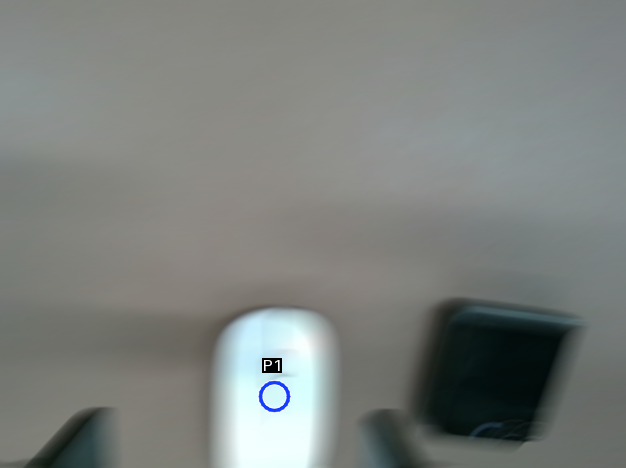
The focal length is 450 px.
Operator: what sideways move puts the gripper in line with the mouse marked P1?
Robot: right 0.016 m
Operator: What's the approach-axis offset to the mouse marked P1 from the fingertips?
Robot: 0.077 m
